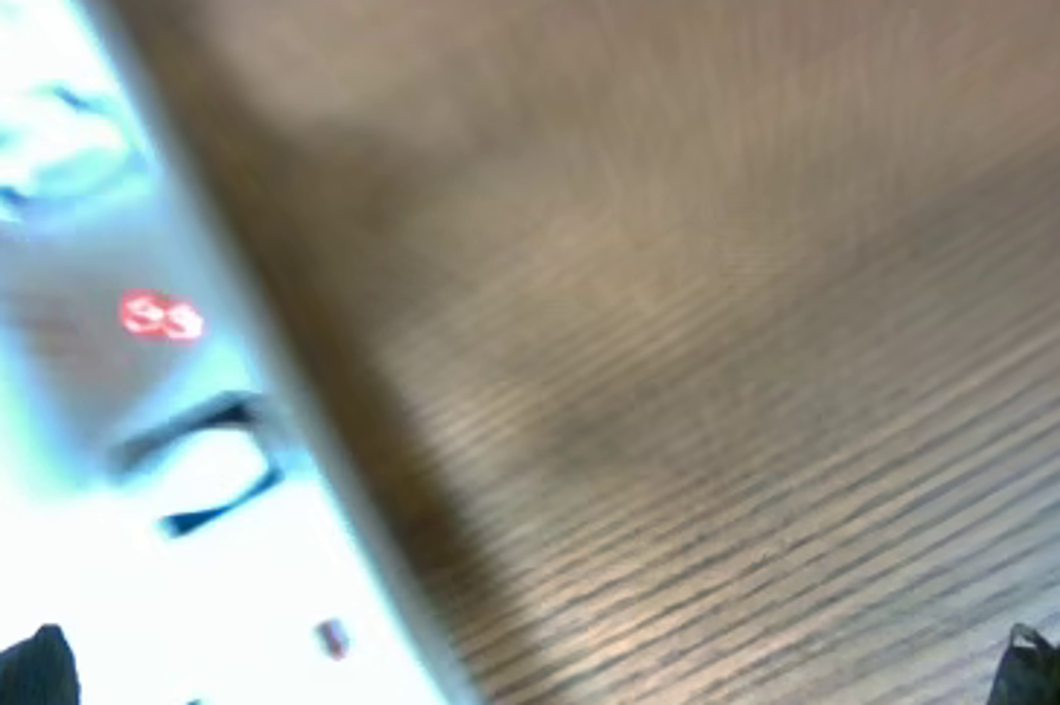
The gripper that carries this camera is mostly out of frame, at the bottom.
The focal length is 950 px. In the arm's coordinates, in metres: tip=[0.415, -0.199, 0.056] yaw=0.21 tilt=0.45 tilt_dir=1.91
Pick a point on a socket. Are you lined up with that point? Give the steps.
Socket: pixel (53, 324)
Going straight down, the gripper lands at: (556, 560)
Gap right in the image ≈ -0.065 m
Gap up in the image ≈ 0.037 m
Image right, in the arm's axes = (cos(yaw), sin(yaw)) = (cos(0.21), sin(0.21)) = (0.978, 0.208)
Image up, in the arm's axes = (-sin(yaw), cos(yaw)) = (-0.208, 0.978)
Move = gap right × image right + gap up × image up = -0.065 × (0.978, 0.208) + 0.037 × (-0.208, 0.978) = (-0.071, 0.023) m
New position = tip + move = (0.415, -0.199) + (-0.071, 0.023) = (0.344, -0.176) m
Length of the move = √((-0.071)² + 0.023²) = 0.075 m
Lined up (within 0.02 m)? 0.075 ≥ 0.02, so no
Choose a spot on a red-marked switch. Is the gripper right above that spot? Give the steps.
Red-marked switch: pixel (158, 318)
Going straight down, the gripper lands at: (556, 560)
Gap right in the image ≈ -0.058 m
Gap up in the image ≈ 0.039 m
Image right, in the arm's axes = (cos(yaw), sin(yaw)) = (cos(0.21), sin(0.21)) = (0.978, 0.208)
Image up, in the arm's axes = (-sin(yaw), cos(yaw)) = (-0.208, 0.978)
Move = gap right × image right + gap up × image up = -0.058 × (0.978, 0.208) + 0.039 × (-0.208, 0.978) = (-0.065, 0.026) m
New position = tip + move = (0.415, -0.199) + (-0.065, 0.026) = (0.350, -0.173) m
Length of the move = √((-0.065)² + 0.026²) = 0.070 m
Lined up (within 0.02 m)? 0.070 ≥ 0.02, so no
